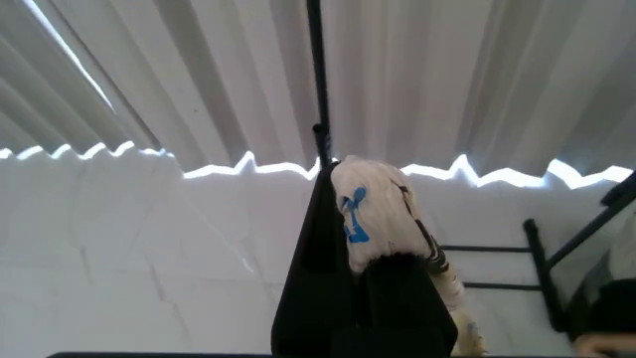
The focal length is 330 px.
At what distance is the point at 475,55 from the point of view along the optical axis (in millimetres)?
1011

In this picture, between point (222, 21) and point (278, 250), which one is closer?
point (222, 21)

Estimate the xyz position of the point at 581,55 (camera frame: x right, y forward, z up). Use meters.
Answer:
(0.797, 0.960, 0.375)

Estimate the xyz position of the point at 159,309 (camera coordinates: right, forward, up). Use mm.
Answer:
(-599, 1233, -497)

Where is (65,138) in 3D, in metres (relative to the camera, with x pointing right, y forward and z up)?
(-1.286, 1.644, 0.214)

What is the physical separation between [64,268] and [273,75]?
1200mm

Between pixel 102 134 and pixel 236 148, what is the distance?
2.416ft

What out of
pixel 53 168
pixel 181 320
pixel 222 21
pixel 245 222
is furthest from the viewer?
pixel 53 168

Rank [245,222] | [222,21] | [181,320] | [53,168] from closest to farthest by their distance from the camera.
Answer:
1. [222,21]
2. [181,320]
3. [245,222]
4. [53,168]

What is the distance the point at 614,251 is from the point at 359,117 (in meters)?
0.868

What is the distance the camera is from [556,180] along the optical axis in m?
1.348

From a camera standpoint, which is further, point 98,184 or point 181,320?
point 98,184

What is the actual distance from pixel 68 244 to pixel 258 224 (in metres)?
0.860

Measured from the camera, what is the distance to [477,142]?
1.305 metres

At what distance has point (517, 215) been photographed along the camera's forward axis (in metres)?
1.292

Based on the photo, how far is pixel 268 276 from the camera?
127.1 cm

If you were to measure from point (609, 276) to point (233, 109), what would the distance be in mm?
1326

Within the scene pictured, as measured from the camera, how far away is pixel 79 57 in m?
1.263

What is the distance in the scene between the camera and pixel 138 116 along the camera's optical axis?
1.502 m

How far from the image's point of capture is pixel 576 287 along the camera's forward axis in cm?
109.5

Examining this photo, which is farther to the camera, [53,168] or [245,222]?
[53,168]

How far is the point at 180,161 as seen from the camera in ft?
5.138

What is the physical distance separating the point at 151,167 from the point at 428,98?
52.68 inches
